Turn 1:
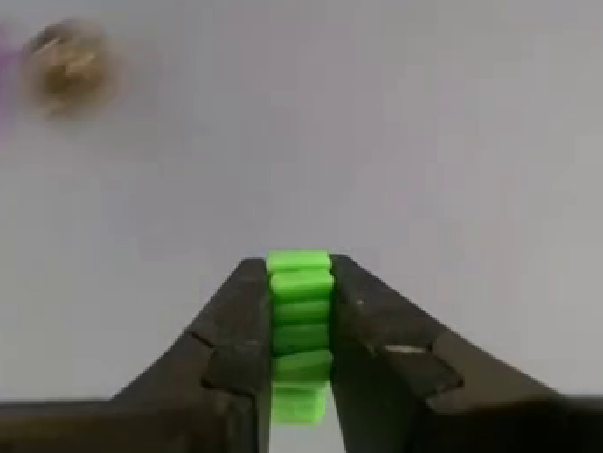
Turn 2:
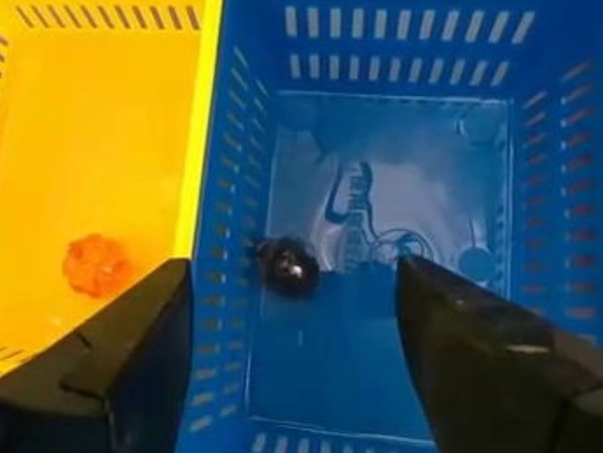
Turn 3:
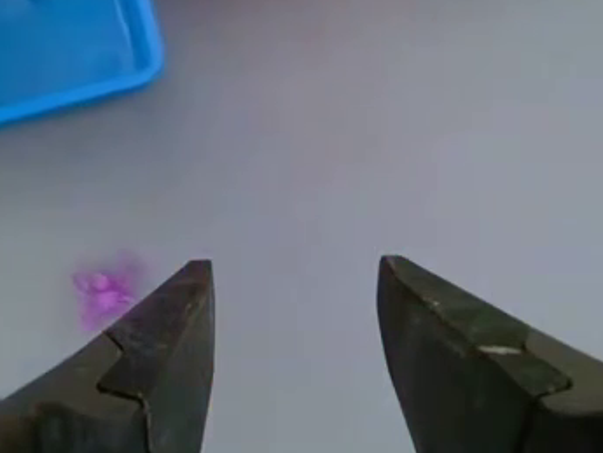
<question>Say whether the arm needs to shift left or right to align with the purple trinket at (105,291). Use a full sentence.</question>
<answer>Relative to my fingers, the purple trinket at (105,291) is on my left.</answer>
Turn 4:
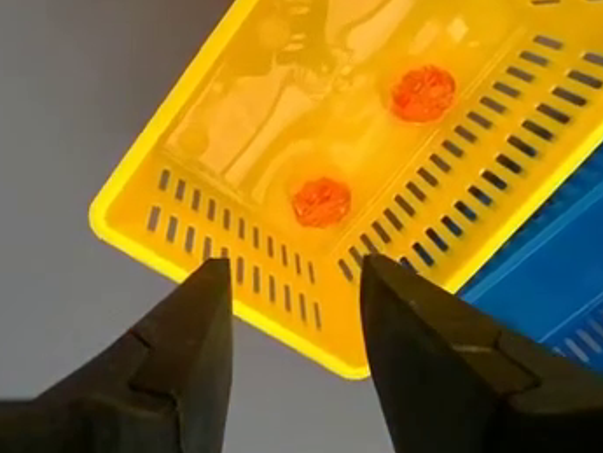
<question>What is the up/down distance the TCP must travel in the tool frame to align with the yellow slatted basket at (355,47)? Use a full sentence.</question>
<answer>In the tool frame, the up-or-down offset from the tool line to the yellow slatted basket at (355,47) is 0.03m up.</answer>
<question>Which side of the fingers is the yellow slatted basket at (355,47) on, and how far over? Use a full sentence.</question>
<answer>I need to move sideways to line up with the yellow slatted basket at (355,47), and the move is 0.03m right.</answer>
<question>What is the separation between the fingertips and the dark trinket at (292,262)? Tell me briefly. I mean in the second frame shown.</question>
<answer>Distance from the fingertips to the dark trinket at (292,262): 0.08m.</answer>
